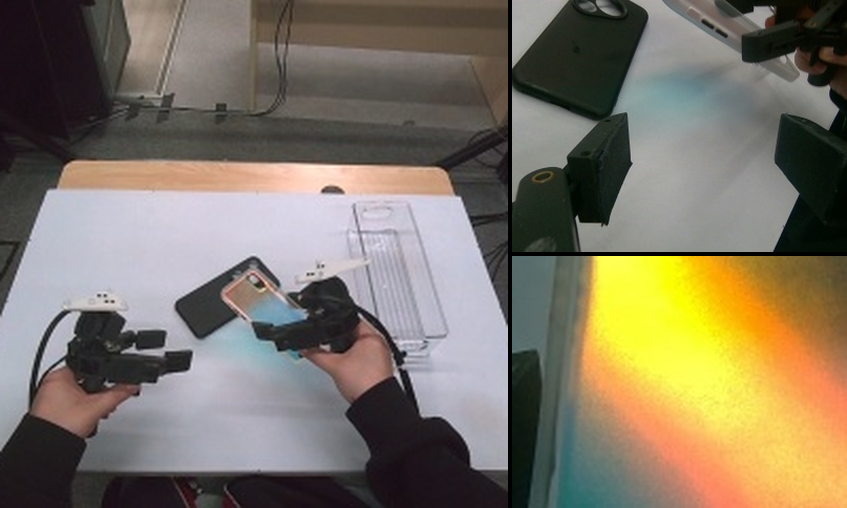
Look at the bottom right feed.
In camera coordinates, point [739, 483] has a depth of three inches.
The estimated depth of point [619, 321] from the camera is four inches.
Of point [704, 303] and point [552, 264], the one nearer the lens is point [704, 303].
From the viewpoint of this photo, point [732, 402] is three inches away.
